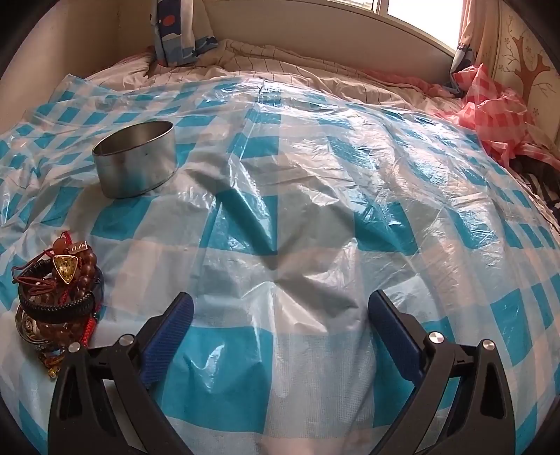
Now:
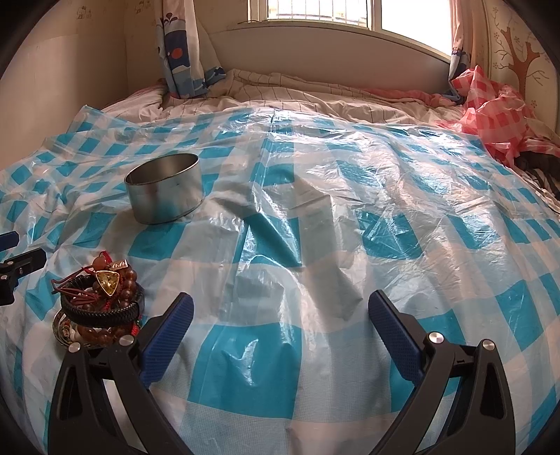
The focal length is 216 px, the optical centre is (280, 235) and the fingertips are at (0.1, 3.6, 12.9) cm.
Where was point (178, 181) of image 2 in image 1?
[147, 150]
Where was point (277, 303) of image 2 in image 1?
[249, 299]
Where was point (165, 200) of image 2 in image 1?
[133, 172]
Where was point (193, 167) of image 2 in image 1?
[166, 135]
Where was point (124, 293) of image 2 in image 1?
[81, 280]
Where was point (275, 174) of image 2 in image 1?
[257, 146]
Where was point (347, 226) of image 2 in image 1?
[335, 211]
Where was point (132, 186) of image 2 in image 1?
[99, 156]
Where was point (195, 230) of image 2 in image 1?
[161, 206]
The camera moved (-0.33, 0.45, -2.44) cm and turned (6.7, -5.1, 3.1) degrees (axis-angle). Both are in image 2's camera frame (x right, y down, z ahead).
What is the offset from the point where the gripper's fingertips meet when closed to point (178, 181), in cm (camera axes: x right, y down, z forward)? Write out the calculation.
Match in image 1: (147, 150)
Lens distortion: too large to triangulate
Depth by eye: about 19.8 cm
Right of the camera: about -10.5 cm
Down from the camera: about -5.5 cm
Offset = (right, down, depth) - fingertips = (-10.5, -5.5, 19.8) - (0.1, 3.6, 12.9) = (-10.6, -9.1, 6.9) cm
Between the fingers? no
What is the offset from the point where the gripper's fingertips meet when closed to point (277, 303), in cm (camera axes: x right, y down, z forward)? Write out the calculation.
Match in image 1: (249, 299)
Lens distortion: small
With the camera's turn undone = (249, 299) rotated by (-6.7, 5.1, -3.1) degrees = (272, 328)
Shift in y = 328 - 303 = 25 px
Pixels from centre = 328 - 235 = 93 px
Depth = (focal length * move down - pixels from centre * move ahead) / shift = (216 * 0.45 - 93 * (-2.44)) / 25 = (97.2 - (-226.92)) / 25 = 324.12 / 25 = 13.0 cm
Right of the camera: about -0.2 cm
Down from the camera: about 4.3 cm
Offset = (right, down, depth) - fingertips = (-0.2, 4.3, 13.0) - (0.1, 3.6, 12.9) = (-0.3, 0.7, 0.1) cm
Between the fingers? yes
